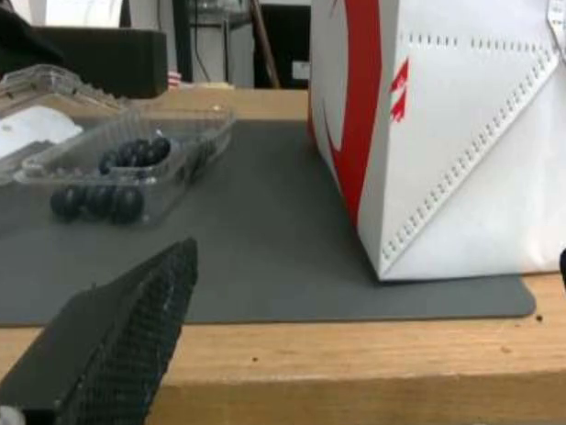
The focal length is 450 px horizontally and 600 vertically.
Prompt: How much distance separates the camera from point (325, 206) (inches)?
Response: 13.5 in.

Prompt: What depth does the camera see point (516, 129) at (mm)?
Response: 227 mm.

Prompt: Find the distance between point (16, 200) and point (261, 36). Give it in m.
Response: 2.357 m.

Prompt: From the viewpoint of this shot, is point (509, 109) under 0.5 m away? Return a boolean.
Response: True

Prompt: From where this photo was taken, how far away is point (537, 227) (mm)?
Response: 239 mm.

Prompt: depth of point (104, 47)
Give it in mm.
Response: 712 mm.

